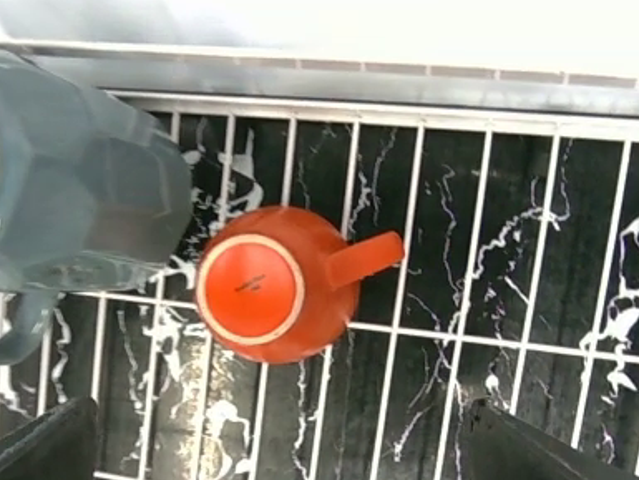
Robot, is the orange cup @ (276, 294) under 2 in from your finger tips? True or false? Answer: False
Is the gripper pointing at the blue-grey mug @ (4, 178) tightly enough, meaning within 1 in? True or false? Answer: False
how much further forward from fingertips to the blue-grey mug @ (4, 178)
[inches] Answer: 2.6 in
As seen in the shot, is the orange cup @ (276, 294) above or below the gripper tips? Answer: Above
